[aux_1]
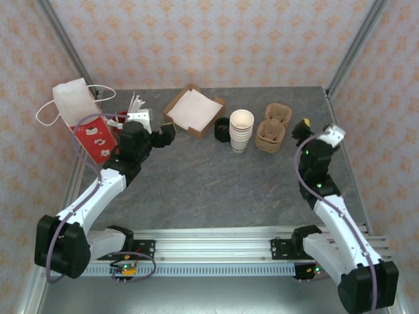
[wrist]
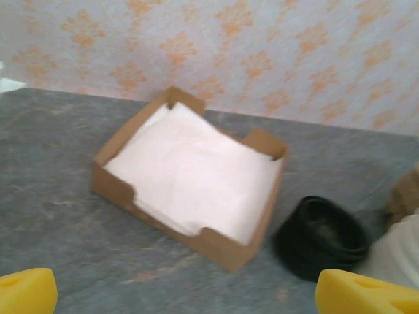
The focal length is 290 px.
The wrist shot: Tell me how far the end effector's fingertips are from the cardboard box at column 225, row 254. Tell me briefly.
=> My estimate: 23.8 cm.
